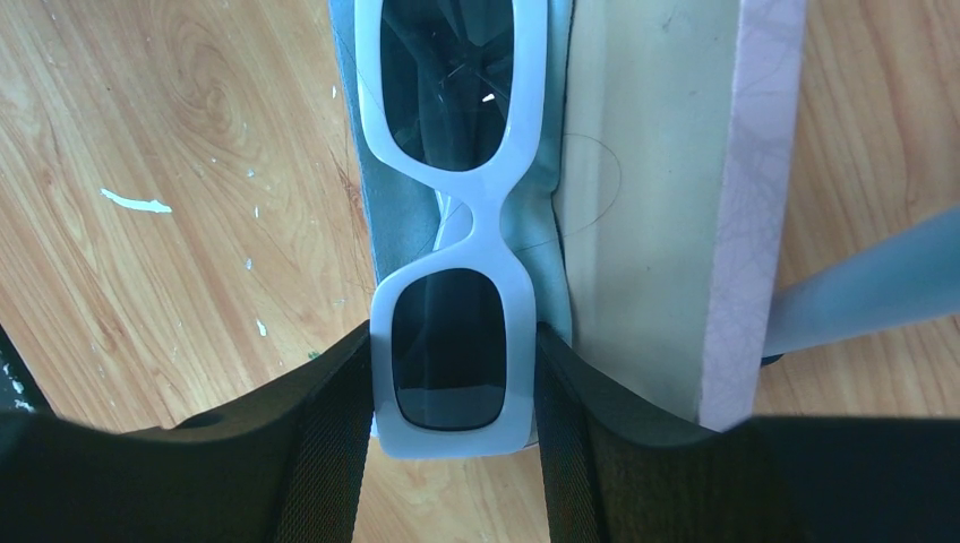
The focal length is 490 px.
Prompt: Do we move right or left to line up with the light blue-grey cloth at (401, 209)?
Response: Left.

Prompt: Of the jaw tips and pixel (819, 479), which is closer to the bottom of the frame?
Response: Pixel (819, 479).

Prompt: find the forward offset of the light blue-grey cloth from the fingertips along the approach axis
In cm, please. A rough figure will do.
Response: Around 2 cm.

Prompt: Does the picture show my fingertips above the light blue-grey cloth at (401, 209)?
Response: No.

